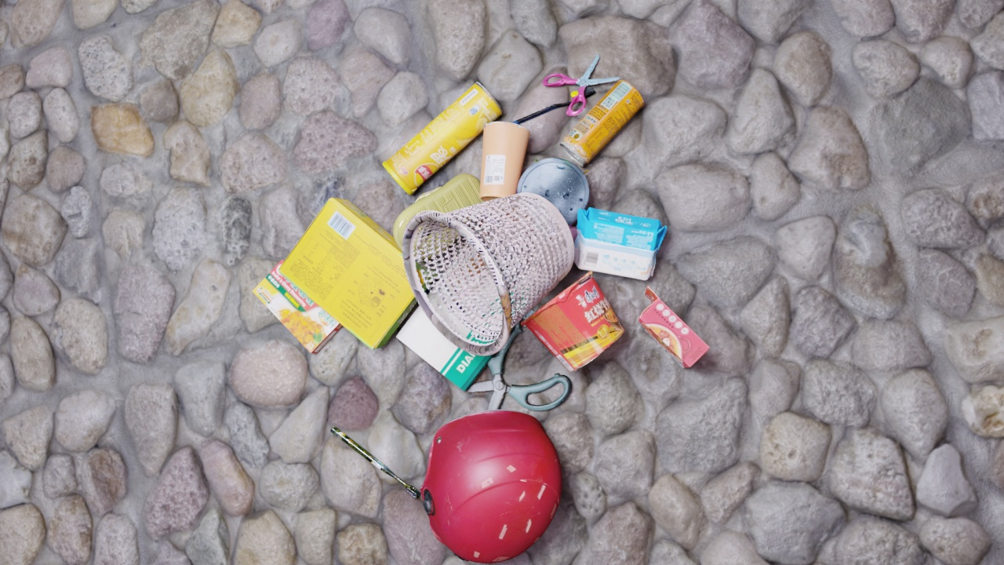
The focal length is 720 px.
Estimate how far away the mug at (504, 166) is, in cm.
118.5
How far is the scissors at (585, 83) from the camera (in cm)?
120.8
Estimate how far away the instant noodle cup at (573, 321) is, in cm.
111.3
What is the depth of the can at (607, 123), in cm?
118.1
